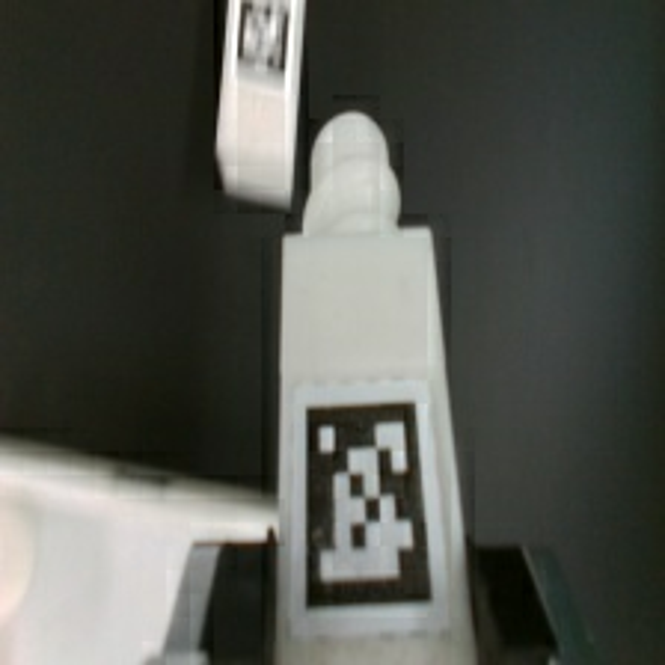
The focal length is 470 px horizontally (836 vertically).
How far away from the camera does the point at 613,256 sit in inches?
9.21

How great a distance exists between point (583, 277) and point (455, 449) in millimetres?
82

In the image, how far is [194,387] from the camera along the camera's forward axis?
20.2 cm

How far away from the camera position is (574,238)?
0.761 ft

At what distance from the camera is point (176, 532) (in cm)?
19.0

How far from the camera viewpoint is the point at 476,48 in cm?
23.5

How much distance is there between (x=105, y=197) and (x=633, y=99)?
0.856ft

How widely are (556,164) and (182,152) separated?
0.180 meters

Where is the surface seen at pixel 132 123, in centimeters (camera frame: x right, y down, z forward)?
(-9.2, -5.1, 21.1)

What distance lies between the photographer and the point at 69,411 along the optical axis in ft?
0.639

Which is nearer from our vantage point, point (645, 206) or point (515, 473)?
point (515, 473)

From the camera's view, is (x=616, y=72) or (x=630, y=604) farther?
(x=616, y=72)

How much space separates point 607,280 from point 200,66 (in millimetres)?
204

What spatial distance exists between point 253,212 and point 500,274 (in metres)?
0.118

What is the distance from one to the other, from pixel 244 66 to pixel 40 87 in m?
0.097

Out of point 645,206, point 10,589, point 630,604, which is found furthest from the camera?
point 645,206

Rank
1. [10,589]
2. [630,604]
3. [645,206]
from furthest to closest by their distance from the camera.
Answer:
[645,206], [630,604], [10,589]

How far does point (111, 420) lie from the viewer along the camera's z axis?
196mm

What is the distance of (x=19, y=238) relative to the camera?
199mm

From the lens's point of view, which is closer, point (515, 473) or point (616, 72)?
point (515, 473)

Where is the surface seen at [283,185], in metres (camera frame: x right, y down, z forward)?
(-0.022, -0.032, 0.189)

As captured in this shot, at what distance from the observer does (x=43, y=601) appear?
187mm

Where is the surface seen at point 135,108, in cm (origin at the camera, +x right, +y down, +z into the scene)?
(-9.1, -5.5, 21.1)
